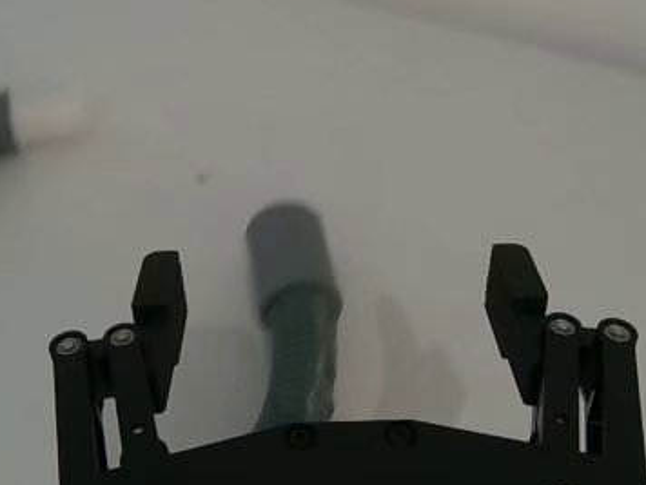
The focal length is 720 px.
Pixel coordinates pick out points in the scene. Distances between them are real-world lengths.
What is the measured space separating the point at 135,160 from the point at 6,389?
0.11 m

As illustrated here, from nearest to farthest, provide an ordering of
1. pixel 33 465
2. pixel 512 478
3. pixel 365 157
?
pixel 512 478
pixel 33 465
pixel 365 157

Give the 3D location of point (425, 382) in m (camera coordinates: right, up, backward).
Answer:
(0.035, -0.047, -0.249)

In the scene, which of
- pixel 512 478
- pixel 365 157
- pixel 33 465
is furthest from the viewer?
pixel 365 157

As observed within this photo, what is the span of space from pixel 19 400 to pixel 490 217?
194 millimetres

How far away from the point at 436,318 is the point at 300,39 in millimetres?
192

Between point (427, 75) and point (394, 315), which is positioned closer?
point (394, 315)

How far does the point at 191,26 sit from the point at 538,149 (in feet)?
0.63

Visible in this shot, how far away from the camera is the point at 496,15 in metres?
0.41

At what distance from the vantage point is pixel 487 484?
11.0 centimetres

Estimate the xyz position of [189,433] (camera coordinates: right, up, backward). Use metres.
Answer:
(-0.042, -0.060, -0.229)

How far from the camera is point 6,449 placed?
216 millimetres

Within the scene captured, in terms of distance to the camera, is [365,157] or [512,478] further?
[365,157]

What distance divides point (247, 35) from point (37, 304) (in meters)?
0.20

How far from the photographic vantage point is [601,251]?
29.4 centimetres

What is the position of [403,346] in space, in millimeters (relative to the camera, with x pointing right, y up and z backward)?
(28, -36, -257)

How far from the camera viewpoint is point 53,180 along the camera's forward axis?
291 mm

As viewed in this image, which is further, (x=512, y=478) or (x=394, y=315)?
(x=394, y=315)

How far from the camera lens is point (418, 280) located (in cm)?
27.8

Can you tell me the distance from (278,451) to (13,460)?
0.13m

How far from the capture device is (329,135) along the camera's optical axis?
33.4 cm

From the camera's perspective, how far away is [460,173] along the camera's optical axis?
324 millimetres

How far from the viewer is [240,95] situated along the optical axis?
346 millimetres
